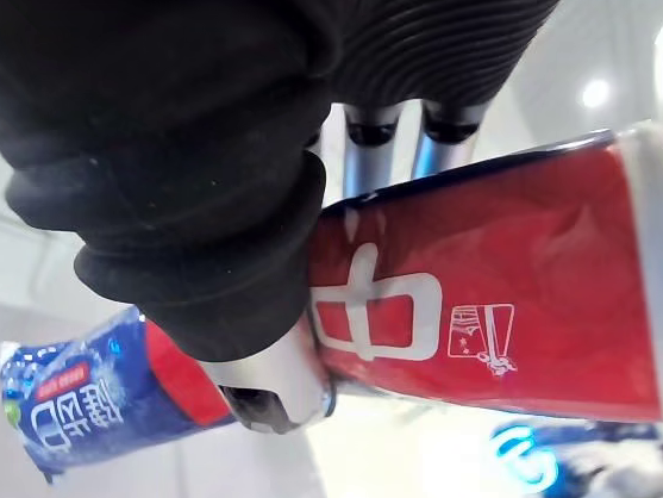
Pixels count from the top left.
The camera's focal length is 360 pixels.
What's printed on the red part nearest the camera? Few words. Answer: A large white character and a small white line drawing
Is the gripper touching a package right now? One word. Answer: Yes
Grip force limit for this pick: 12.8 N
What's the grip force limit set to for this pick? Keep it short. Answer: 12.8 N
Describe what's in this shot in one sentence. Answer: A black and silver robot hand holds a shiny red and blue package with white printing, in a bright, blurry white room.
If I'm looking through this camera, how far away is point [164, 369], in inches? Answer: 4.1
